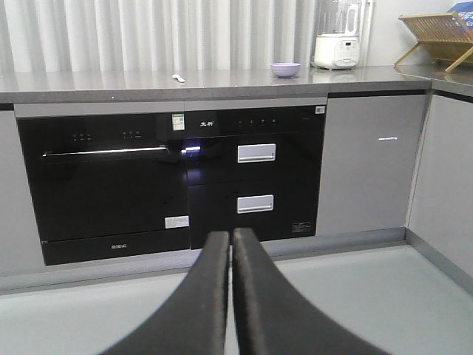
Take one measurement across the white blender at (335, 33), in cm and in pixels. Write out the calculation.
True size ≈ 21.8 cm
Opposite edges: (318, 32), (358, 35)
Apparent size = √((358 − 318)² + (35 − 32)²) = 40 px
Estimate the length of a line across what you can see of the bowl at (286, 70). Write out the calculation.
True size ≈ 11.0 cm
Opposite edges: (272, 70), (298, 70)
Apparent size = 298 − 272 = 26 px
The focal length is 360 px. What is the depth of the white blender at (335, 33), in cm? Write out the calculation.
Depth = focal length × true size / apparent size = 360 × 21.8 / 40 = 196.2 cm
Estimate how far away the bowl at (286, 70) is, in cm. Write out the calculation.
Depth = focal length × true size / apparent size = 360 × 11.0 / 26 = 152.3 cm
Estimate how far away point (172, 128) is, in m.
1.397
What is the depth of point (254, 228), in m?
1.629
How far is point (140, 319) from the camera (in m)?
1.354
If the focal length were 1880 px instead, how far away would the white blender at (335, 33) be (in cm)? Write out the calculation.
Depth = focal length × true size / apparent size = 1880 × 21.8 / 40 = 1024.6 cm
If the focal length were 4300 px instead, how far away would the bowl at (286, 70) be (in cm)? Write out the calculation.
Depth = focal length × true size / apparent size = 4300 × 11.0 / 26 = 1819.2 cm
